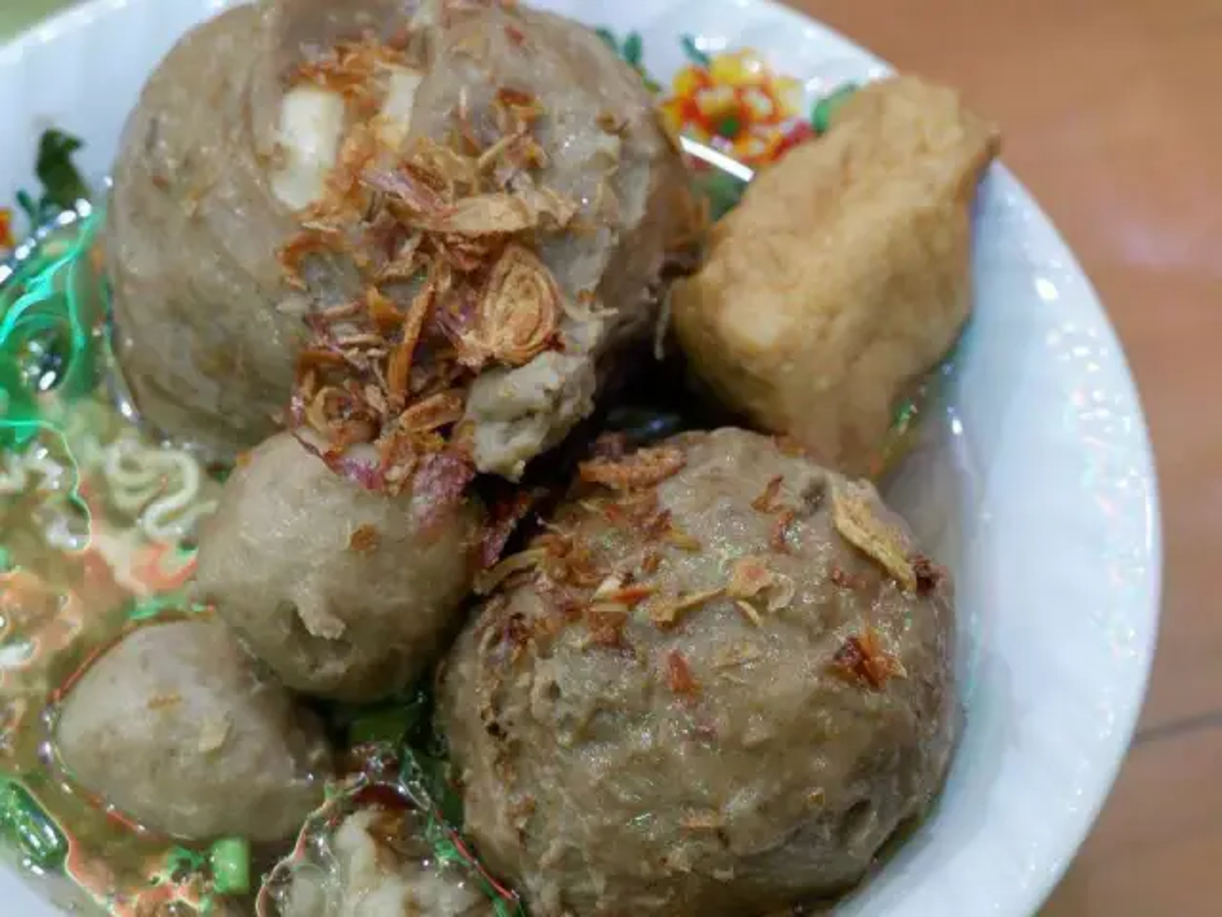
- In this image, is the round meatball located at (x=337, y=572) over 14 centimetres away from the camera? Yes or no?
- Yes.
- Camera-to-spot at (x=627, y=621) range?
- 21.4 centimetres.
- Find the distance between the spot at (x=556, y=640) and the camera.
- 21.7 centimetres.
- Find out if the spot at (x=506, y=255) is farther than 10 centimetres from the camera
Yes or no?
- Yes.
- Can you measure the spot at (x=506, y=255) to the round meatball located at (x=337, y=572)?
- 4.2 centimetres.
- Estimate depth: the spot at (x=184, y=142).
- 23.4 centimetres.
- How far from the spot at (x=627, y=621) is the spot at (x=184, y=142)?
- 8.2 centimetres.
